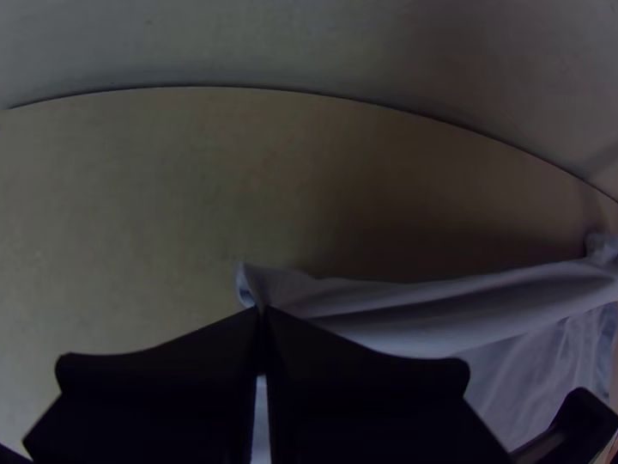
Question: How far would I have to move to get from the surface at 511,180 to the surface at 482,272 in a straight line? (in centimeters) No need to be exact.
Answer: Somewhere around 15 cm.

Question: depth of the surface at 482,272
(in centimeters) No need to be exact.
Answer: 24 cm or so.

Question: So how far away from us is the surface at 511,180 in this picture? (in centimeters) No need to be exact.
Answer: Approximately 30 cm.

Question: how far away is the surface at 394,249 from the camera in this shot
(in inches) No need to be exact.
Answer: 9 in, roughly.

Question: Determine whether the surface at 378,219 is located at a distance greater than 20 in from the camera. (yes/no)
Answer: No

